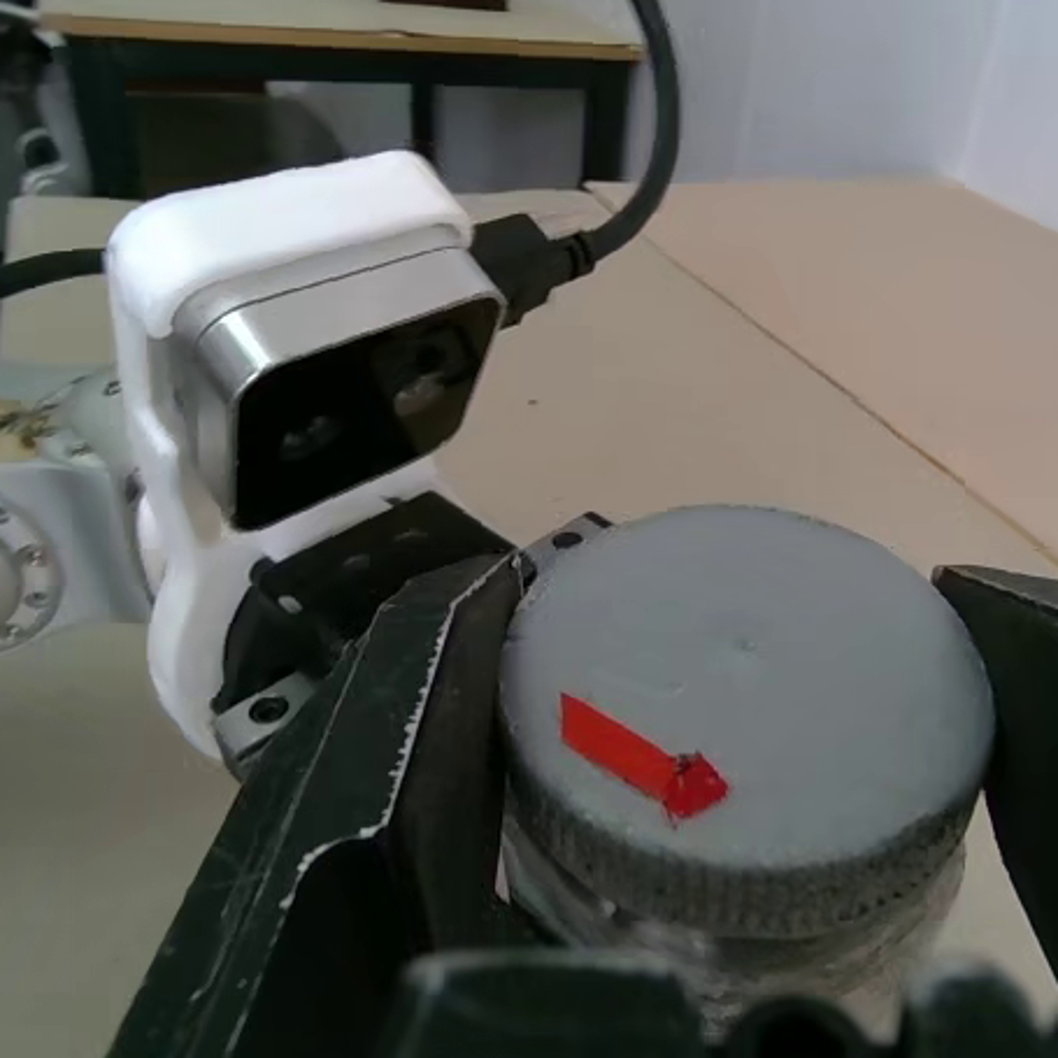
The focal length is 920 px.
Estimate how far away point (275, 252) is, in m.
0.12
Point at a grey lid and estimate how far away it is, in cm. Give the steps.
Pixel: (763, 640)
Endpoints: (505, 721), (991, 721)
Size in the image = 991 - 505 = 486 px
True size ~ 4.4 cm
Depth = focal length * true size / size in the image = 920 * 4.4 / 486 = 8.3 cm
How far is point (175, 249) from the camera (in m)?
0.11
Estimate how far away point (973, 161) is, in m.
0.82
